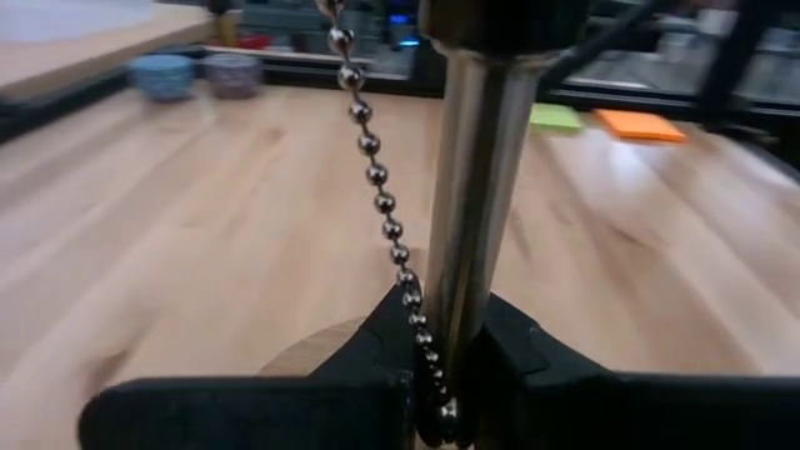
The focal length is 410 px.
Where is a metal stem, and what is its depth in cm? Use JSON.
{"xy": [490, 93], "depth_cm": 5.2}
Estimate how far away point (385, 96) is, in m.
0.476
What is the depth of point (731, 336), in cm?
21.8
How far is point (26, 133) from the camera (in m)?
0.324
